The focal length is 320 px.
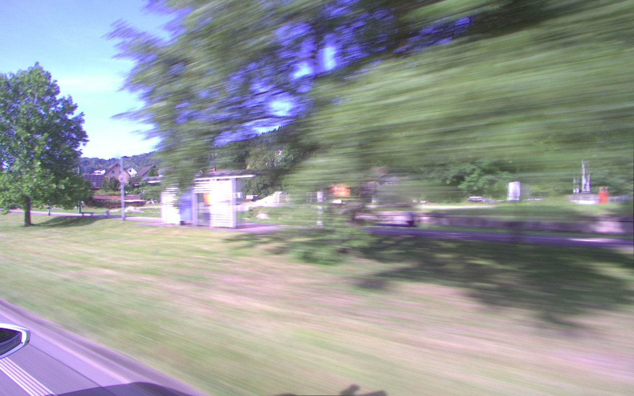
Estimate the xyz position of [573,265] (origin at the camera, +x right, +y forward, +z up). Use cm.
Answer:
(636, 807, -147)

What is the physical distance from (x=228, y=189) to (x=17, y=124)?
2025 centimetres

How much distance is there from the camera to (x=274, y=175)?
11434 mm

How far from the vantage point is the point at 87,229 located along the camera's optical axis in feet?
68.9

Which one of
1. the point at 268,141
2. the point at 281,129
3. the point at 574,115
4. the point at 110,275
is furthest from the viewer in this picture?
the point at 268,141

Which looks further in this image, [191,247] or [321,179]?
[191,247]

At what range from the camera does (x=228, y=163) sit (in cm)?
640

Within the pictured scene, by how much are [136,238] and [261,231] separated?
20.0 ft

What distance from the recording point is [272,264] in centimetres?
840

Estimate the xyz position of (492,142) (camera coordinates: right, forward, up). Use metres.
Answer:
(1.21, 2.24, 0.41)

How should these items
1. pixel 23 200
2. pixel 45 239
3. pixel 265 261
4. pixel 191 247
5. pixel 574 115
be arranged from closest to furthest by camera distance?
pixel 574 115, pixel 265 261, pixel 191 247, pixel 45 239, pixel 23 200

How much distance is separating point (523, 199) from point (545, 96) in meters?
0.66

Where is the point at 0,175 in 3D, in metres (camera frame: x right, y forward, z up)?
(-24.02, 24.60, 2.09)

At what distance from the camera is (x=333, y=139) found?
3.45 meters

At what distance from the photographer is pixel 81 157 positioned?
86.9 ft

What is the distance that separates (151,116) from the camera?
7.37 meters

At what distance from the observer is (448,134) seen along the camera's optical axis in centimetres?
300

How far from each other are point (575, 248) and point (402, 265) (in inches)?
215

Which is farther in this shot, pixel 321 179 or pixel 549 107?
pixel 321 179

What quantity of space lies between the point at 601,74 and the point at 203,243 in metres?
12.5

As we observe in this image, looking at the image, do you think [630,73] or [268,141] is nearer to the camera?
[630,73]

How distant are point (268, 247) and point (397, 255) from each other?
4382 millimetres

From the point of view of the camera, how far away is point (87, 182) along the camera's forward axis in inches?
1097
